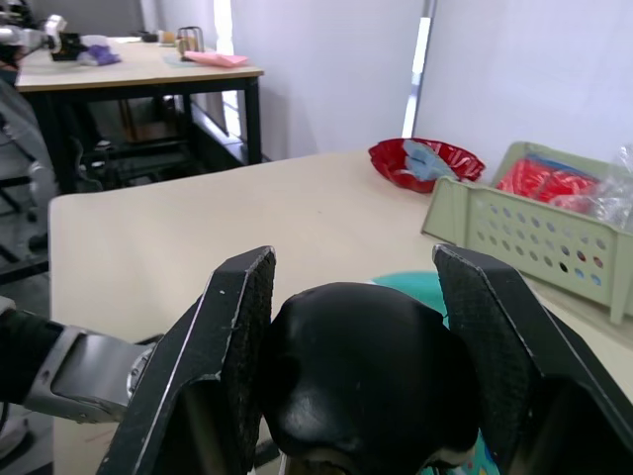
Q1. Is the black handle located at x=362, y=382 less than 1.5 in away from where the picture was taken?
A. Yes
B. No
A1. B.

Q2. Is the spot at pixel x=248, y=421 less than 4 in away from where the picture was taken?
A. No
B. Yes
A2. B.

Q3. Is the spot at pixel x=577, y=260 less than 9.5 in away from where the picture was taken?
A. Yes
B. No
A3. B.

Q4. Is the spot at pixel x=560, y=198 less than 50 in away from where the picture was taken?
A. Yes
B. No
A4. A.

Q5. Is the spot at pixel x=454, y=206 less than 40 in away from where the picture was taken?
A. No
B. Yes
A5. B.

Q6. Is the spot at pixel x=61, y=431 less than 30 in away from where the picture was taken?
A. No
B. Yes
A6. B.

